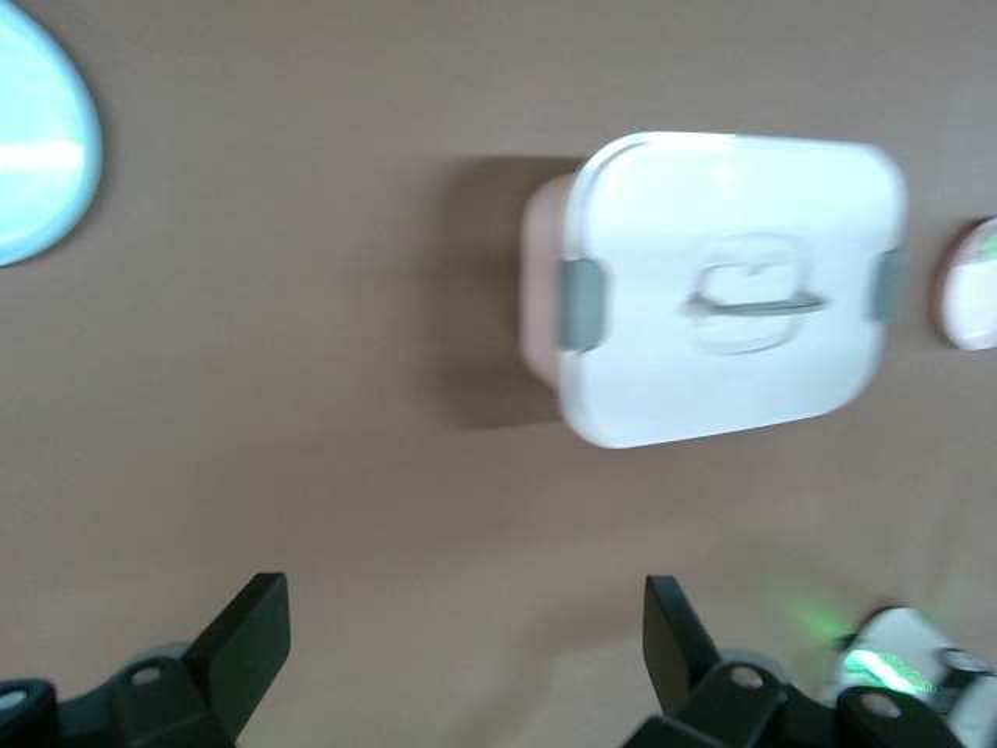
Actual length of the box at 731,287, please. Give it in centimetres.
around 34.0 centimetres
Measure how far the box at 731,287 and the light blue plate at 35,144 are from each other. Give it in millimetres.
around 516 millimetres
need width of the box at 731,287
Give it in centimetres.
around 24.1 centimetres
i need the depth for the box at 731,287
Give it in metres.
around 0.480 metres
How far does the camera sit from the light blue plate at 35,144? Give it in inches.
around 16.2 inches
